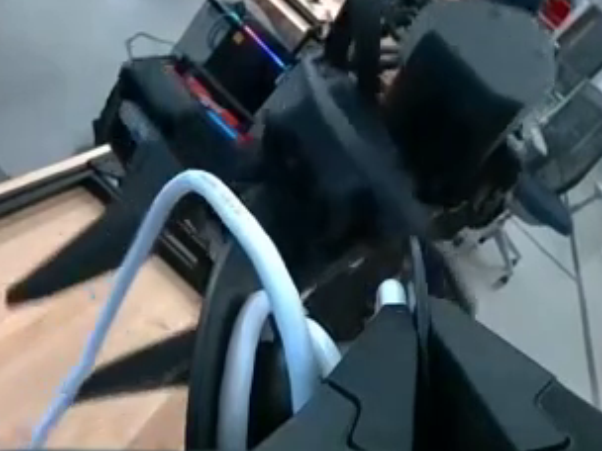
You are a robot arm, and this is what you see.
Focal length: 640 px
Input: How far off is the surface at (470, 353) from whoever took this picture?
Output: ~3.2 inches
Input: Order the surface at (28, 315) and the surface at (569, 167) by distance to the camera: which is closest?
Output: The surface at (28, 315)
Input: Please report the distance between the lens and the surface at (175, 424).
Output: ~27.8 inches
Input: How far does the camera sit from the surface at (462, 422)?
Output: ~3.0 inches
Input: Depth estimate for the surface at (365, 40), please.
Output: ~10.4 inches
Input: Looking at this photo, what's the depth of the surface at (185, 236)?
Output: ~36.2 inches
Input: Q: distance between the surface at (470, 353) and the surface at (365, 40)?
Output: ~8.2 inches
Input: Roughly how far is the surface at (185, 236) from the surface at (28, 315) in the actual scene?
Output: ~10.6 inches
